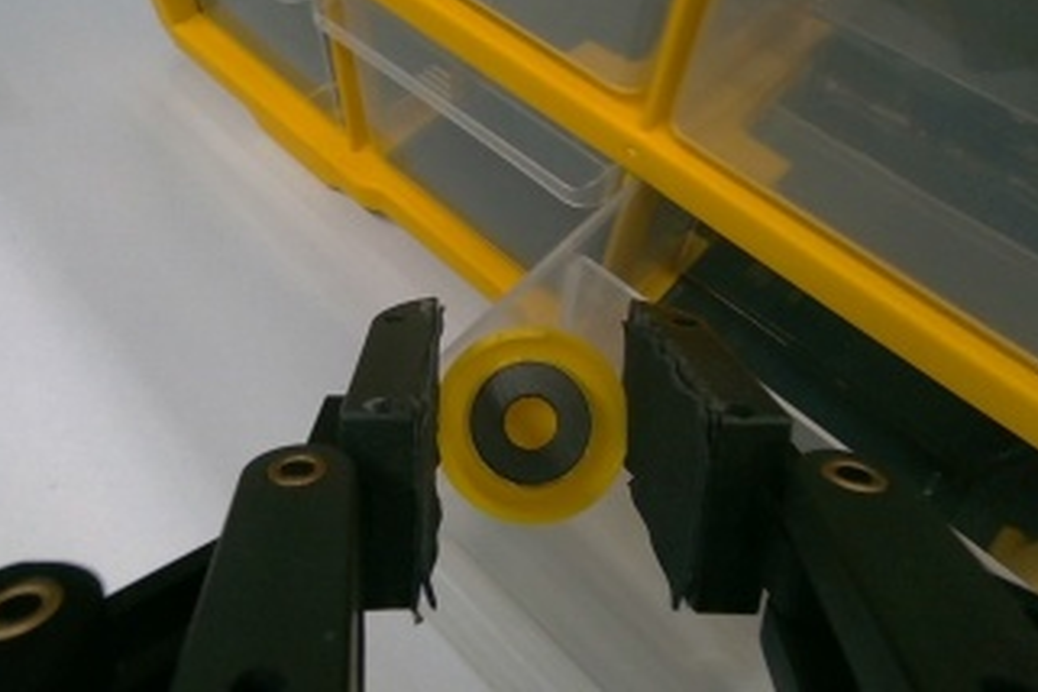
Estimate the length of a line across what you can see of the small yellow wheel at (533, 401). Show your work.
Physical size ≈ 2.4 cm
Edge pixels: (533, 328), (533, 522)
Size in the image = 522 - 328 = 194 px
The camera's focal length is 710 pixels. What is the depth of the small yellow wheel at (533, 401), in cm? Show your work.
Depth = focal length * physical size / size in the image = 710 * 2.4 / 194 = 8.8 cm
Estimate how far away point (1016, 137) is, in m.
0.110
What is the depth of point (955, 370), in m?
0.137
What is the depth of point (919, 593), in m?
0.052
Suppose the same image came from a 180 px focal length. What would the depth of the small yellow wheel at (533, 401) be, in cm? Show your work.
Depth = focal length * physical size / size in the image = 180 * 2.4 / 194 = 2.2 cm
